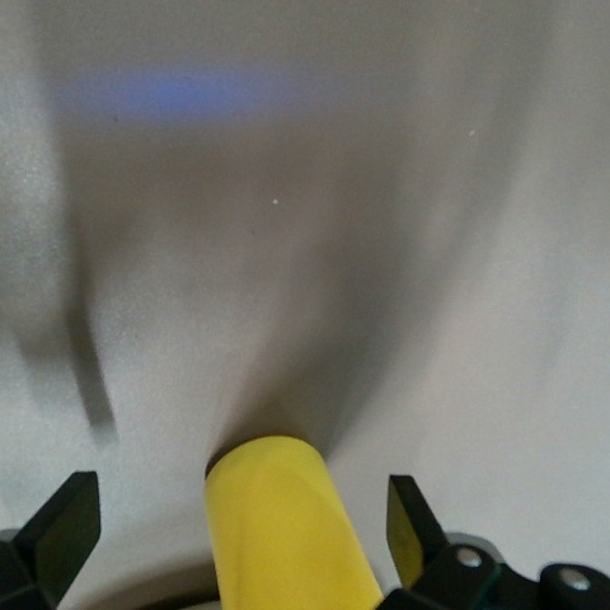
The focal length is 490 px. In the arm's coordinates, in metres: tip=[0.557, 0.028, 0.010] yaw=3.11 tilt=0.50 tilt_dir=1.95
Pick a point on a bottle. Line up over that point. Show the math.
Bottle: pixel (282, 522)
Spot straight below the gripper: (246, 474)
Gap right in the image ≈ 0.006 m
Gap up in the image ≈ 0.008 m (as if seen from straight overhead; perspective puts the point's pixel below the landing spot)
Image right, in the arm's axes = (cos(yaw), sin(yaw)) = (cos(3.11), sin(3.11)) = (-1.000, 0.032)
Image up, in the arm's axes = (-sin(yaw), cos(yaw)) = (-0.032, -1.000)
Move = gap right × image right + gap up × image up = 0.006 × (-1.000, 0.032) + 0.008 × (-0.032, -1.000) = (-0.006, -0.008) m
Target = tip + move = (0.557, 0.028) + (-0.006, -0.008) = (0.551, 0.020) m
Length of the move = √((-0.006)² + (-0.008)²) = 0.010 m
Lined up before moving (within 0.02 m)? 0.010 < 0.02, so yes
